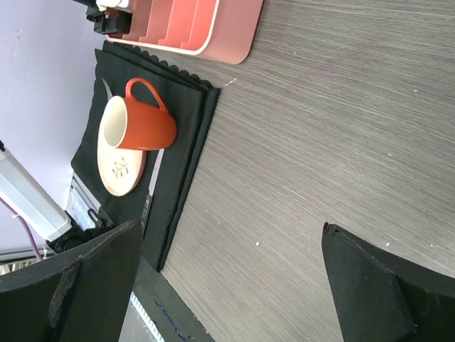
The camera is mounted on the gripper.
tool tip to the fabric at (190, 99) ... 39.5 cm
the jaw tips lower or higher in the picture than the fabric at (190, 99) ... lower
